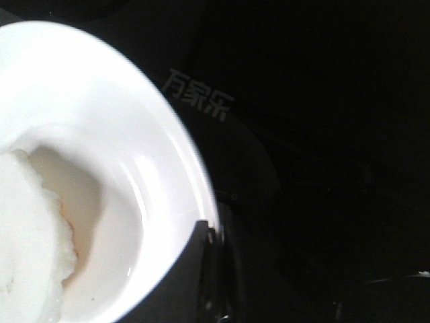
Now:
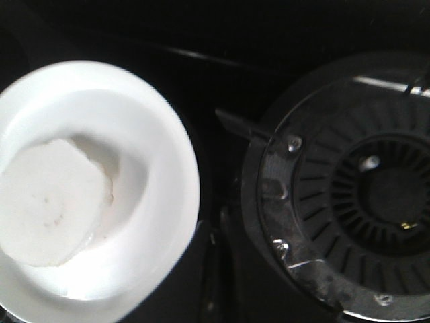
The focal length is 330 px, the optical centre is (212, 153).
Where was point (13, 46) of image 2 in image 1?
out of view
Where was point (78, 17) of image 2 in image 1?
out of view
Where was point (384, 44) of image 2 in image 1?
out of view
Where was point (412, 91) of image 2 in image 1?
out of view
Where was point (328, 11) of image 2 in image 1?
out of view
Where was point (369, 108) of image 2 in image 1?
out of view
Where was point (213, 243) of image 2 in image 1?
on the gripper
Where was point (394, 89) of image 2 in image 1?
out of view
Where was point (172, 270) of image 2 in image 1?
on the gripper
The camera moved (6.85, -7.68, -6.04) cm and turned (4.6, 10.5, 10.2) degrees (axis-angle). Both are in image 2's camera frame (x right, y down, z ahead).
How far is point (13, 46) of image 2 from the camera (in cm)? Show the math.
In image 1: out of view, so can't triangulate
Depth ≈ 27.0 cm
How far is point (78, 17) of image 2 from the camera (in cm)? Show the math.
In image 1: out of view, so can't triangulate
Depth ≈ 26.1 cm
